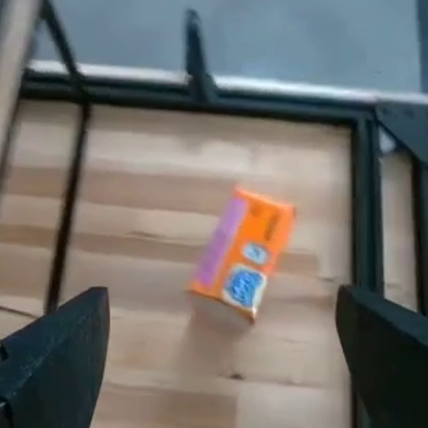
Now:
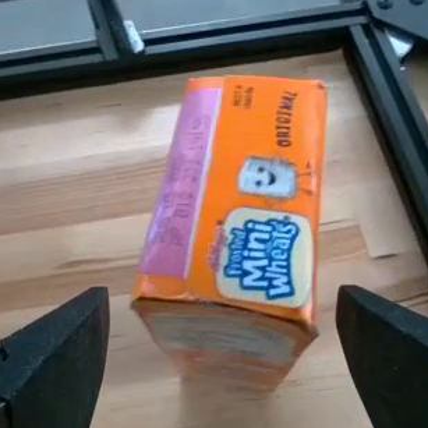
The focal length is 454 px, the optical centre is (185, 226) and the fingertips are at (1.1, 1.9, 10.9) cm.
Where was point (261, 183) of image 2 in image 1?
[251, 254]
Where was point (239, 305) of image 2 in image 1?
[229, 304]
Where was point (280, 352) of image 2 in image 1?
[243, 325]
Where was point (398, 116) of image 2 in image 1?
[366, 192]
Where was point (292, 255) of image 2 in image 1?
[255, 291]
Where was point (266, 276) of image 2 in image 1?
[243, 296]
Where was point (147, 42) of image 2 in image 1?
[219, 95]
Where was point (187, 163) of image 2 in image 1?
[223, 236]
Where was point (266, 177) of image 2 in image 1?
[255, 252]
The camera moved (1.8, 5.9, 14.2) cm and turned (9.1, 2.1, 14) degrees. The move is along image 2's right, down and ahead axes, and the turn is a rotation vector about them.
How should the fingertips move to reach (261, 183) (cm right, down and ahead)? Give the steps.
In image 1: (251, 254)
Lens distortion: small
Corrected for the turn = (251, 254) rotated by (-9.1, -2.1, -14) degrees = (249, 311)
Disparity in y = 311 − 183 = 128 px
Pixels from centre = 311 − 226 = 85 px
Depth = (focal length × move down − pixels from centre × move ahead) / disparity = (454 × 5.9 − 85 × 14.2) / 128 = (2678.6 − 1207) / 128 = 1471.6 / 128 = 11.5 cm
Right of the camera = (x − centre x) × depth / focal length = (261 − 185) × 11.5 / 454 = 1.9 cm
Down from the camera = (y − centre y) × depth / focal length = (183 − 226) × 11.5 / 454 = -1.1 cm
From the fingertips = (right, down, depth) − fingertips = (1.9, -1.1, 11.5) − (1.1, 1.9, 10.9) = (0.8, -3.0, 0.6) cm
Is that point where the fingertips would close? no
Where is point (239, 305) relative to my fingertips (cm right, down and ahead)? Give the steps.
In image 1: (229, 304)
Lens distortion: small
Corrected for the turn = (229, 304) rotated by (-9.1, -2.1, -14) degrees = (241, 368)
Disparity in y = 368 − 305 = 63 px
Pixels from centre = 368 − 226 = 142 px
Depth = (focal length × move down − pixels from centre × move ahead) / disparity = (454 × 5.9 − 142 × 14.2) / 63 = (2678.6 − 2016.4) / 63 = 662.2 / 63 = 10.5 cm
Right of the camera = (x − centre x) × depth / focal length = (239 − 185) × 10.5 / 454 = 1.2 cm
Down from the camera = (y − centre y) × depth / focal length = (305 − 226) × 10.5 / 454 = 1.8 cm
From the fingertips = (right, down, depth) − fingertips = (1.2, 1.8, 10.5) − (1.1, 1.9, 10.9) = (0.1, -0.1, -0.4) cm
Is that point where the fingertips would close? yes
